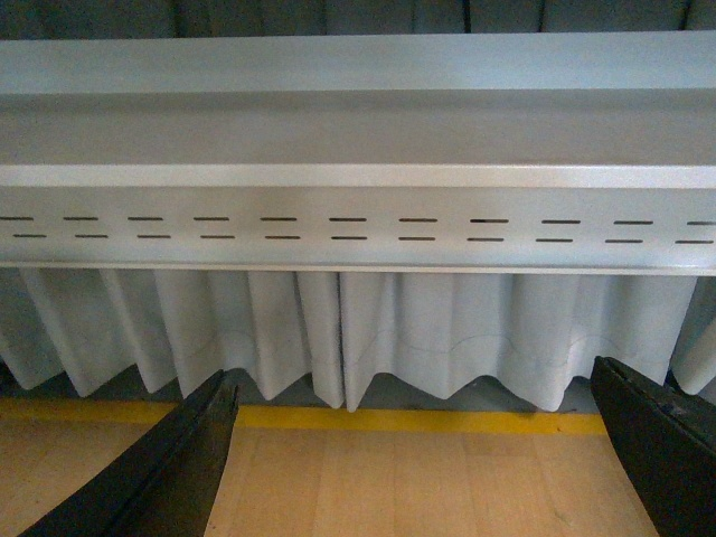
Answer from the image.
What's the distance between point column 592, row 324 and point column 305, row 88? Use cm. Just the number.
62.4
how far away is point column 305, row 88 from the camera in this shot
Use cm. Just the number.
55.3
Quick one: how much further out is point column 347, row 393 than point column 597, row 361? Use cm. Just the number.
66.3
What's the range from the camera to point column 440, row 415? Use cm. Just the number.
79.6
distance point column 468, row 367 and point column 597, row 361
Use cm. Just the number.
67.1
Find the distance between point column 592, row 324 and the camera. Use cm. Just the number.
78.7
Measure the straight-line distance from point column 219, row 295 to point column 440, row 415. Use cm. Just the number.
44.1
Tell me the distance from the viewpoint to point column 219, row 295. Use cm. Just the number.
75.7
